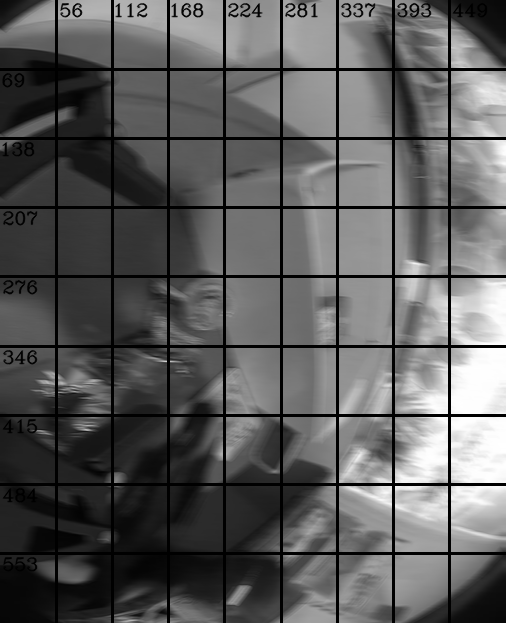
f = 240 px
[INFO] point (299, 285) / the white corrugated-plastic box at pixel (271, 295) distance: 0.03 m
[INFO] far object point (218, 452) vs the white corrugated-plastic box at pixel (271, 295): Point (218, 452)
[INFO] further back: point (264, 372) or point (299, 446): Point (299, 446)
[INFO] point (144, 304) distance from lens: 0.19 m
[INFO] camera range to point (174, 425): 0.24 m
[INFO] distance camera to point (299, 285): 0.15 m
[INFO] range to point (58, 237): 0.13 m
